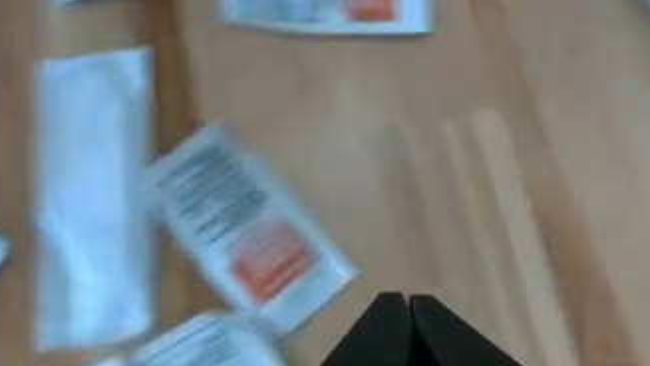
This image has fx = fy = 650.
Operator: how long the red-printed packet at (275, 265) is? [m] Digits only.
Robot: 0.06
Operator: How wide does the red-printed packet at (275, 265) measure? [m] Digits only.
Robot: 0.03
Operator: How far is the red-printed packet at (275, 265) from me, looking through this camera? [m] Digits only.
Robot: 0.18
